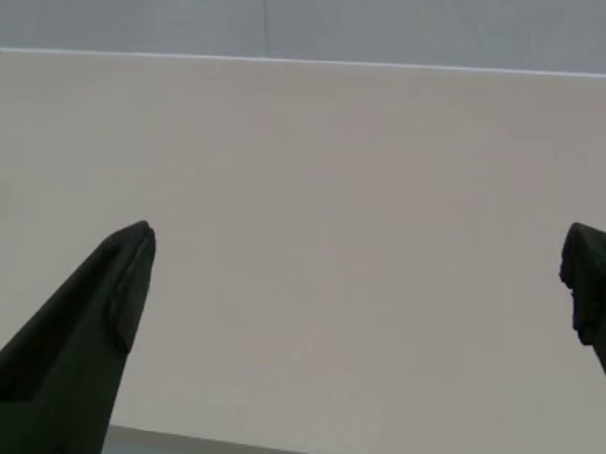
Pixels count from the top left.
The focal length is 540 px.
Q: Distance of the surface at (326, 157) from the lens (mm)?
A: In this image, the depth of the surface at (326, 157) is roughly 460 millimeters.
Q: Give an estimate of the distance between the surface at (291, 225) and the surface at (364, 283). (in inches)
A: In the real scene, the surface at (291, 225) and the surface at (364, 283) are separated by 3.0 inches, point to point.
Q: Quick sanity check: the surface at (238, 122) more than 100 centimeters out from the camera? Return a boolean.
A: False
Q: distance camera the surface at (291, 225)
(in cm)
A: The camera sees the surface at (291, 225) at a depth of 39.7 centimeters.
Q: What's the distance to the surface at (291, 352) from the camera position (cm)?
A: Looking through the camera, the surface at (291, 352) is about 31.8 centimeters away.
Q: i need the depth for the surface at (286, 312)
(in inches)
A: The range from the camera to the surface at (286, 312) is 13.3 inches.
